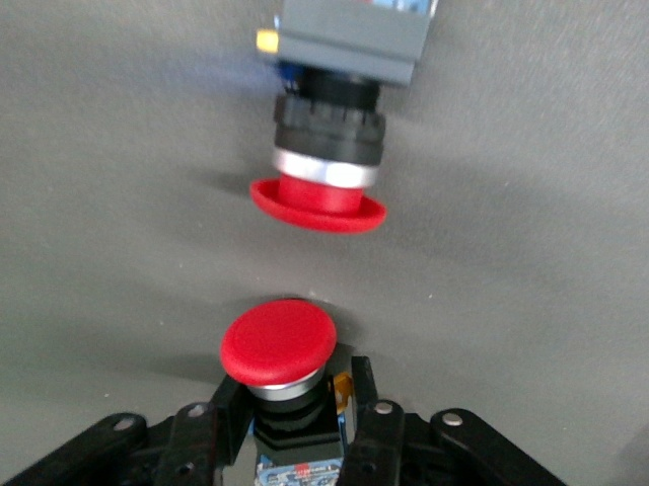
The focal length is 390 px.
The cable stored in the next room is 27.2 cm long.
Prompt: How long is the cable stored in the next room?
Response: 27.2 cm

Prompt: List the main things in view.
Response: Two red push buttons, black gripper fingers, grey surface

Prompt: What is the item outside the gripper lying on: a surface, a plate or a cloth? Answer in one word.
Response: Surface

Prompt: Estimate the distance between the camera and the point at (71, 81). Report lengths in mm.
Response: Approximately 115 millimeters

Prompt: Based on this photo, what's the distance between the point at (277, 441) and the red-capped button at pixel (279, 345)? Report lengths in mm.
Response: Approximately 33 millimeters

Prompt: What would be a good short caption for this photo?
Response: A black gripper holds a red push button while another lies on a grey surface.

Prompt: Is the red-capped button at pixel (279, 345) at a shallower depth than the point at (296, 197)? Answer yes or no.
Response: No

